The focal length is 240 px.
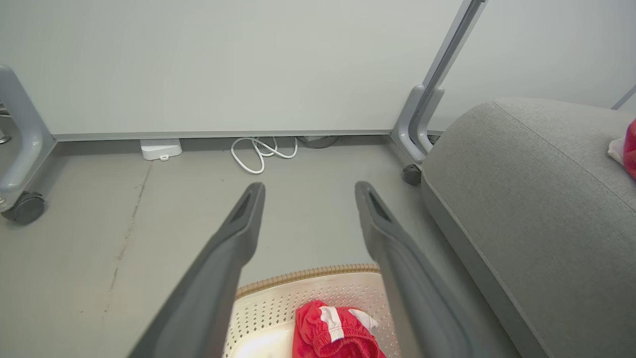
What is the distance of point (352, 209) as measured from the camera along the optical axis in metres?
0.639

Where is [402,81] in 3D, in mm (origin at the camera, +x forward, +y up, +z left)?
(688, 260, -242)

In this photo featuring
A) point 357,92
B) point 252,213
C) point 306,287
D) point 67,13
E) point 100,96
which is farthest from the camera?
point 357,92

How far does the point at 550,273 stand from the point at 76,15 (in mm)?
883

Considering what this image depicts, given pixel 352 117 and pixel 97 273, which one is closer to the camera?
pixel 97 273

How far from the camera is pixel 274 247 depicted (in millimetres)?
520

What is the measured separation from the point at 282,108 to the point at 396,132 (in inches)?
15.81

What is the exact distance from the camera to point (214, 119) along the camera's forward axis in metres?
0.613

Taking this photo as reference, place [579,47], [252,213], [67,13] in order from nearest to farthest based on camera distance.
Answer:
1. [252,213]
2. [67,13]
3. [579,47]

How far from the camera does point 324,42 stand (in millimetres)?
550

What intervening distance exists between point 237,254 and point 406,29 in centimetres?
67.2

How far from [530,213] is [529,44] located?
2.086 feet

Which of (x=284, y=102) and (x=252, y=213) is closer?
(x=252, y=213)

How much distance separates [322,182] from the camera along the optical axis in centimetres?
68.9

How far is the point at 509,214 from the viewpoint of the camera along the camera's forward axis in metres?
0.404

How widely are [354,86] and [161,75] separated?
46.0 cm

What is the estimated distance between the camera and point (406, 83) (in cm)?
69.7

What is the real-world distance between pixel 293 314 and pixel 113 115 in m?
0.579

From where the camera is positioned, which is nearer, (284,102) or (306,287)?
(306,287)

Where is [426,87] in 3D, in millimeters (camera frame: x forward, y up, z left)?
(731, 257, -331)

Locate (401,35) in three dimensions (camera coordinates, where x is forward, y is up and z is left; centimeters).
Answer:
(58.7, 33.7, -20.6)

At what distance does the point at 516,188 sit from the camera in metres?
0.394

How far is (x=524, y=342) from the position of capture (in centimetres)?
37.9
